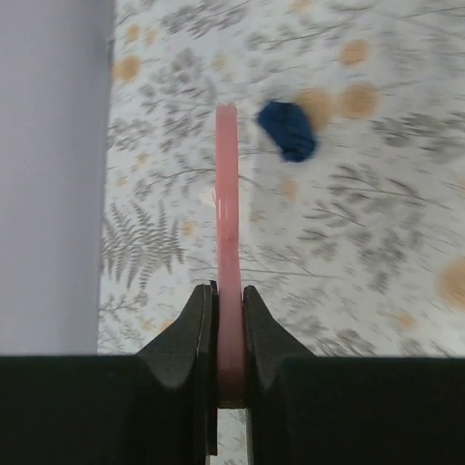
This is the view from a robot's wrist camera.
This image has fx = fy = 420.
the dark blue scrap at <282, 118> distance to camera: 13.8 in
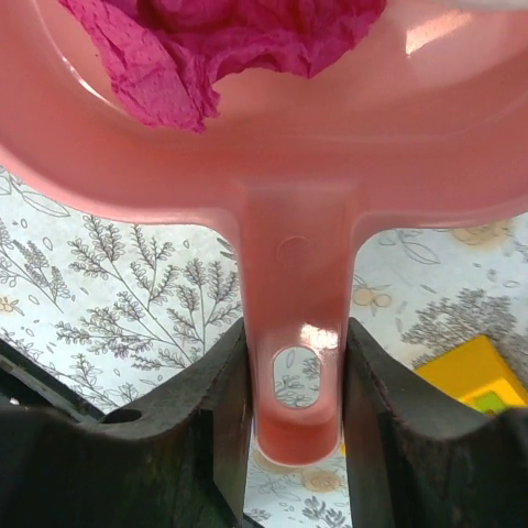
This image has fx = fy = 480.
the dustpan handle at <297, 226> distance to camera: 4.3 in
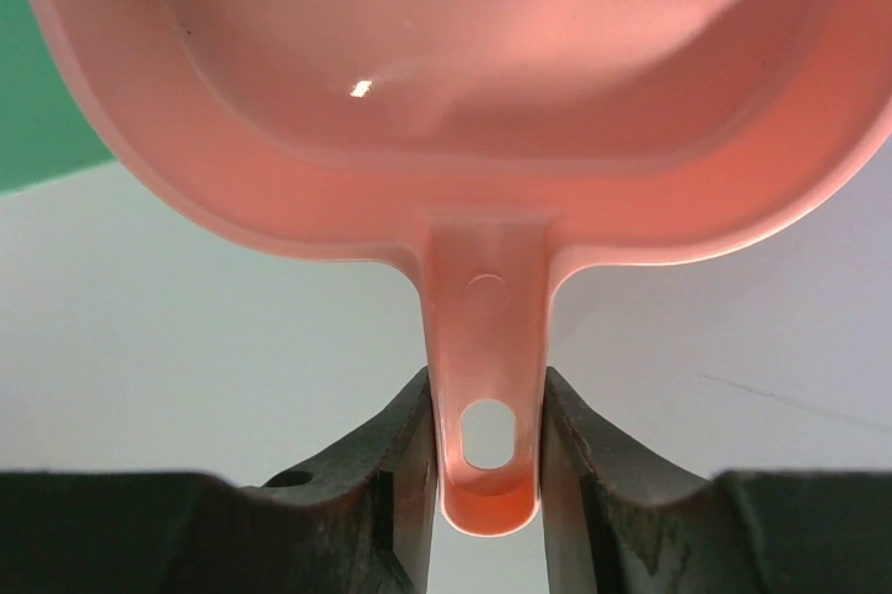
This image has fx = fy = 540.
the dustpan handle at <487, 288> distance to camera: 4.2 in
